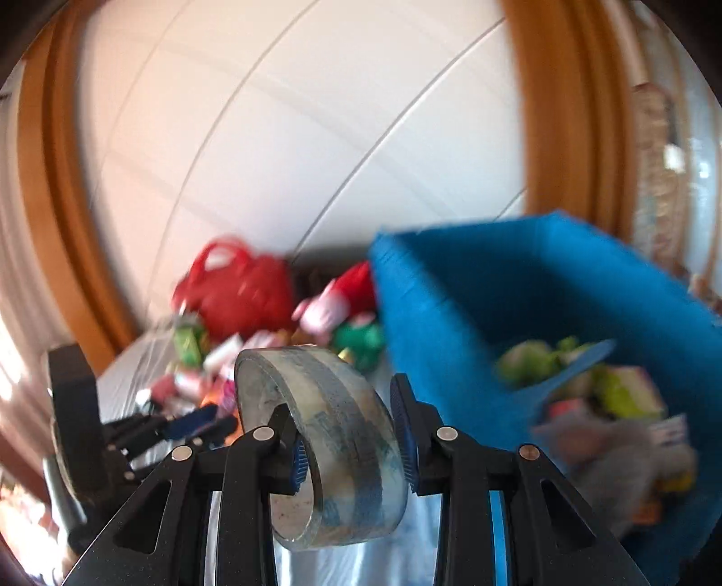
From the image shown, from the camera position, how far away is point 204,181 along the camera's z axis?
0.57 meters

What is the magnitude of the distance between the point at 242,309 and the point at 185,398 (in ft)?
0.79

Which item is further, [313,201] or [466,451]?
[313,201]

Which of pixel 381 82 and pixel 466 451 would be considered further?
pixel 381 82

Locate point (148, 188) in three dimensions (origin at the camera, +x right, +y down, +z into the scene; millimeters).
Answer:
(-514, -292, 503)

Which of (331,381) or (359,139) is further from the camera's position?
(359,139)

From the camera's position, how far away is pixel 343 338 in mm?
536

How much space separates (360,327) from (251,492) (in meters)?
0.49

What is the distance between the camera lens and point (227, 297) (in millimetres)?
572

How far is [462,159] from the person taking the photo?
609 millimetres

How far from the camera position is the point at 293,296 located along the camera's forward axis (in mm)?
624

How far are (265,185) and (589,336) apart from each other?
2.533ft

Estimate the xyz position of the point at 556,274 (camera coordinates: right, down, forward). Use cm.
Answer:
(33.6, -5.3, 37.6)

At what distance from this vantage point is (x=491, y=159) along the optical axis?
0.59m

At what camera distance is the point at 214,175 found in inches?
22.50

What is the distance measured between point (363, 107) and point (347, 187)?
222 millimetres

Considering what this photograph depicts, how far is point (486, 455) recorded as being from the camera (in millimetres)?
71
